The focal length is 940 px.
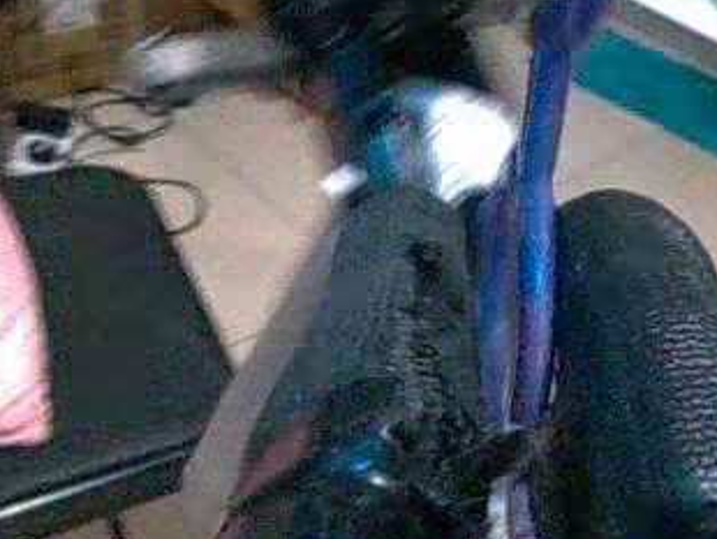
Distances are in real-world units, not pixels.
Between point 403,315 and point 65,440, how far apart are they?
70.7 centimetres

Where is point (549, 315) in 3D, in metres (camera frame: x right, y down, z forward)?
(0.016, 0.004, 0.077)

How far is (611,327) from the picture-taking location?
0.225 feet

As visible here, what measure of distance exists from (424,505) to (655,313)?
0.02 m

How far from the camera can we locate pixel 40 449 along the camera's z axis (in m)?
0.72

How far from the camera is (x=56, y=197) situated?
0.92m

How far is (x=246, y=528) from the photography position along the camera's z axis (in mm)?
61

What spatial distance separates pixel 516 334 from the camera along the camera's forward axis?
0.08 meters

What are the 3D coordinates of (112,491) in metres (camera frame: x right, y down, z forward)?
(-0.177, 0.159, 0.725)

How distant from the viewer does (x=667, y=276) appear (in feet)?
0.23

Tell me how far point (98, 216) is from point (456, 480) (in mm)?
876

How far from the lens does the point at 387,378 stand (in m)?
0.06

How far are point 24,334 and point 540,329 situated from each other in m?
0.72

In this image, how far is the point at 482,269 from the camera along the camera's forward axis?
8.5 centimetres

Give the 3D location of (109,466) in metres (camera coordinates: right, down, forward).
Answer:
(-0.179, 0.141, 0.724)

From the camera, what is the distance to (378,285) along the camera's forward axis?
0.230ft
